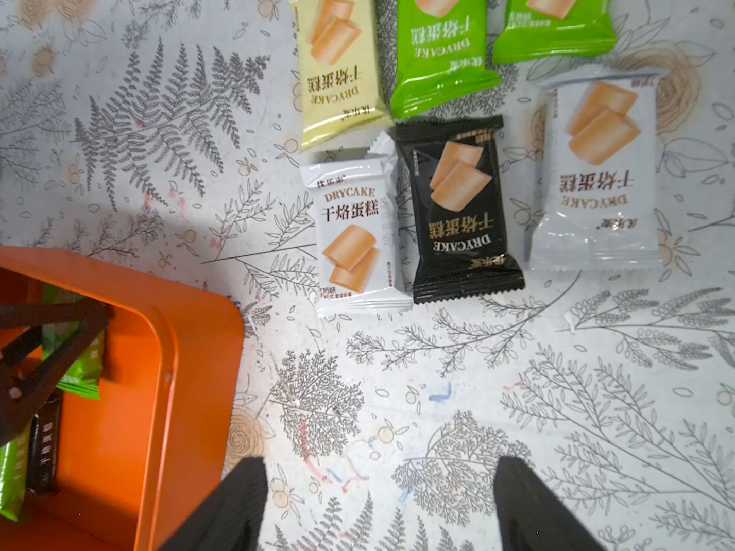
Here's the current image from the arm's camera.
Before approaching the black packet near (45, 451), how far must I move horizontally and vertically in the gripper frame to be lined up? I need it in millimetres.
left: 236 mm / down: 122 mm
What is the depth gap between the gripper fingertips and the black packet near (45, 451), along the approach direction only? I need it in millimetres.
102 mm
